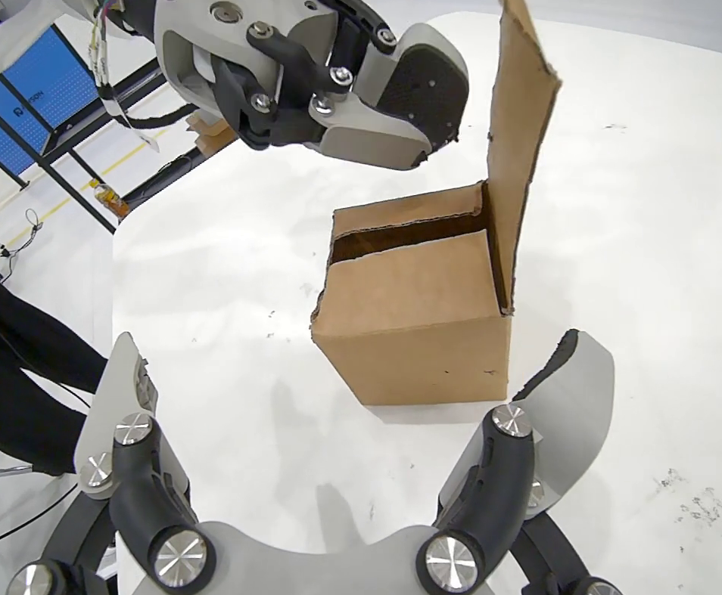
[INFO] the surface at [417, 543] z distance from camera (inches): 2
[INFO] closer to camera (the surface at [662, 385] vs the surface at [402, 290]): surface at [402, 290]
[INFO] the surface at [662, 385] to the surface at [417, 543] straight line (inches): 7
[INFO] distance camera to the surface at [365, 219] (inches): 7
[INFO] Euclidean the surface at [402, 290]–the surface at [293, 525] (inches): 5
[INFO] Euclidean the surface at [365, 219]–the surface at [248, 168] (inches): 13
